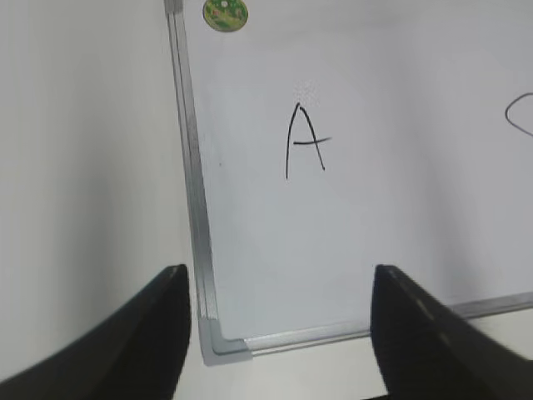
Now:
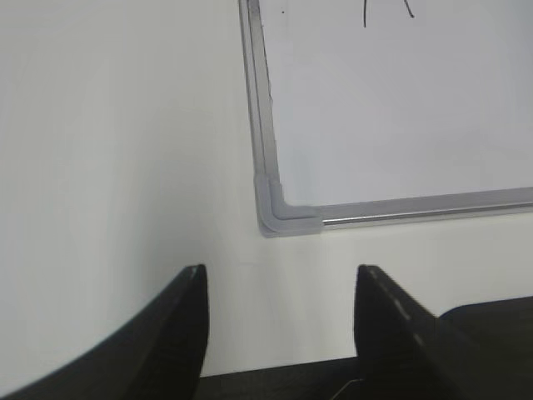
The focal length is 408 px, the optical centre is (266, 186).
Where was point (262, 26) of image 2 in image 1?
[204, 176]
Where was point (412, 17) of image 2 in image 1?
[324, 169]
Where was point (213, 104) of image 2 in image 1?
[163, 249]
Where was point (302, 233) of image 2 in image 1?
[236, 361]
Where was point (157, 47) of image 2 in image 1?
[113, 196]
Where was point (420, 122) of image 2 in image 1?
[326, 262]
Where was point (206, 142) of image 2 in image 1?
hidden
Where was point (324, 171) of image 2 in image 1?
[253, 307]
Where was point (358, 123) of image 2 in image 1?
[280, 265]
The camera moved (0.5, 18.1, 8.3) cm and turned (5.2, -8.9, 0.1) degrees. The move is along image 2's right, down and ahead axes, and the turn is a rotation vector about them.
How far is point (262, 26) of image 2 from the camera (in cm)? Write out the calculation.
Same point in image 1: (204, 176)
Lens distortion: small
Corrected for the turn = (204, 176) rotated by (-5.2, 8.9, -0.1) degrees = (268, 213)
Parallax in y = 213 − 26 = 187 px
Pixels from centre = 213 − 186 = 27 px
Depth = (focal length × move down − pixels from centre × move ahead) / parallax = (408 × 18.1 − 27 × 8.3) / 187 = (7384.8 − 224.1) / 187 = 7160.7 / 187 = 38.3 cm
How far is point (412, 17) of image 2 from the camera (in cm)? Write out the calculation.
Same point in image 1: (324, 169)
Lens distortion: small
Corrected for the turn = (324, 169) rotated by (-5.2, 8.9, -0.1) degrees = (391, 206)
Parallax in y = 206 − 17 = 189 px
Pixels from centre = 206 − 186 = 20 px
Depth = (focal length × move down − pixels from centre × move ahead) / parallax = (408 × 18.1 − 20 × 8.3) / 189 = (7384.8 − 166) / 189 = 7218.8 / 189 = 38.2 cm
